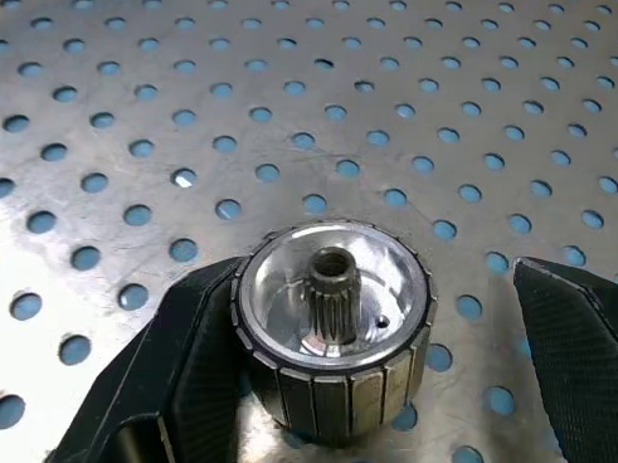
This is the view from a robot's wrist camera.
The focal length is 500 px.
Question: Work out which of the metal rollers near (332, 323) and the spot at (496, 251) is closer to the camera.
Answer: The metal rollers near (332, 323)

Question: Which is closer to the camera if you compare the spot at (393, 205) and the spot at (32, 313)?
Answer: The spot at (32, 313)

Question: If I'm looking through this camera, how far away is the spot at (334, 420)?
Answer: Approximately 85 millimetres

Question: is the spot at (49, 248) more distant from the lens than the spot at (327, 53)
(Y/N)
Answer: N

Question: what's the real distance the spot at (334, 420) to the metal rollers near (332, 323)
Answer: Approximately 18 millimetres

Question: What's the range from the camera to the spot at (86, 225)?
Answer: Approximately 116 millimetres

